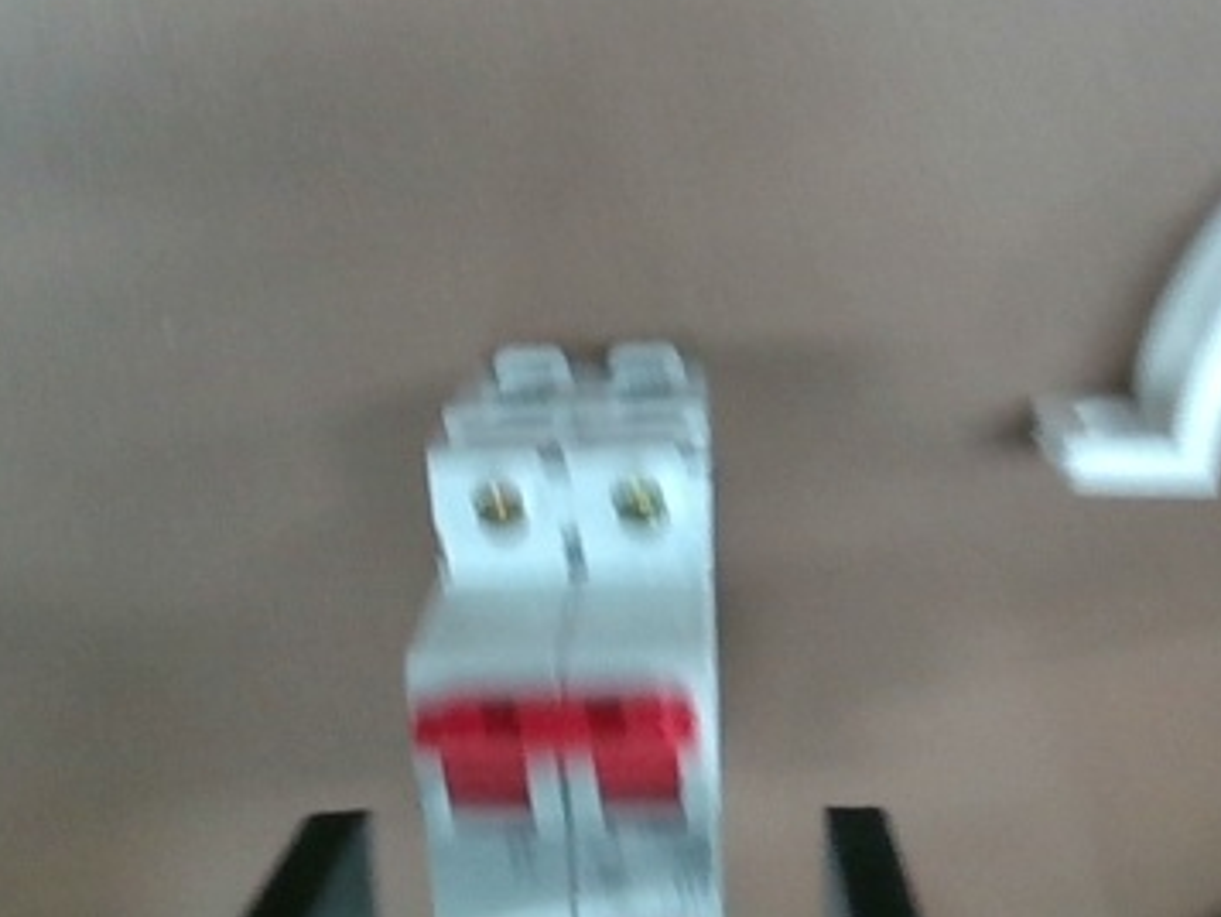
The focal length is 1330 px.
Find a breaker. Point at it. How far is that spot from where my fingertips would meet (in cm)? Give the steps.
Where the fingertips would meet: at (594, 870), depth: about 16.4 cm
Breaker: at (562, 658), depth: about 15.6 cm
Ahead = object depth - fingertip depth = 15.6 - 16.4 = -0.8 cm
Right of the fingertips: about -0.3 cm
Down from the fingertips: about -2.8 cm
Straight-line distance = sqrt(ahead^2 + right^2 + down^2) = sqrt((-0.8)^2 + (-0.3)^2 + (-2.8)^2) = 2.9 cm
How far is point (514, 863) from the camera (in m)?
0.158
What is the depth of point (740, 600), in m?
0.223
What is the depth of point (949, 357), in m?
0.207
